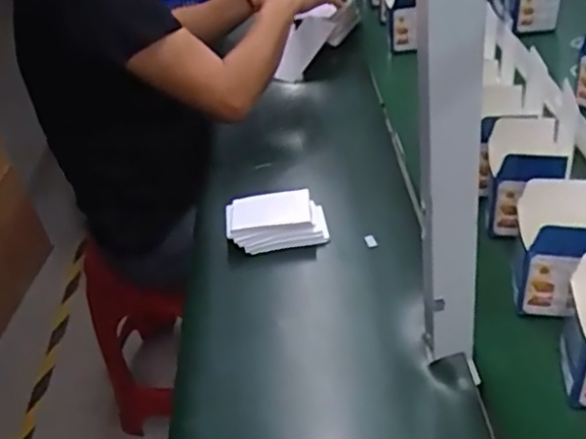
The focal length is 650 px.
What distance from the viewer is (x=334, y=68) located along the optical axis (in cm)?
118.1

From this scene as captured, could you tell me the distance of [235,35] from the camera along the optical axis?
118.8 centimetres

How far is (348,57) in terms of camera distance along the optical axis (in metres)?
1.202

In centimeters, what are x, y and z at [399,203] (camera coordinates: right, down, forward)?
(14.0, -2.1, 86.4)

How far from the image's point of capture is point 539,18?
1.149 metres

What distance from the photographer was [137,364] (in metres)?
1.596

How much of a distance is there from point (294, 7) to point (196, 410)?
0.632m

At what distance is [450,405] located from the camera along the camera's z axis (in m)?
0.638

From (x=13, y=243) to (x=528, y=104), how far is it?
1455 mm

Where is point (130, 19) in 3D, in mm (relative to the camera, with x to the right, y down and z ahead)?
(-248, -305, 989)

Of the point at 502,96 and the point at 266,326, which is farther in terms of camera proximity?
the point at 502,96

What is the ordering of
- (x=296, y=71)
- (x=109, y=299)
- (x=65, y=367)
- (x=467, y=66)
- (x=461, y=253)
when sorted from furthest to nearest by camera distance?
1. (x=65, y=367)
2. (x=109, y=299)
3. (x=296, y=71)
4. (x=461, y=253)
5. (x=467, y=66)

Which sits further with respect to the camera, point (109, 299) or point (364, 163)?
point (109, 299)

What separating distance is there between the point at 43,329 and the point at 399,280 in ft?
4.084

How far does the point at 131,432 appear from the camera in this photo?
1.488 metres

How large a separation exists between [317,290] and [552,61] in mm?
715

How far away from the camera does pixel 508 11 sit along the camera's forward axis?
118.1cm

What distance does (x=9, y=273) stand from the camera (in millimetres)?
1769

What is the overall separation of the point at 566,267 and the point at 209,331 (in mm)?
392

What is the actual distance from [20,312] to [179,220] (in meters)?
0.882

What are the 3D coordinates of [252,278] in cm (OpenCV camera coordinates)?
(-5.1, 7.5, 82.1)

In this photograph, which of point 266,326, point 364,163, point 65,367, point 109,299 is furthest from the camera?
point 65,367
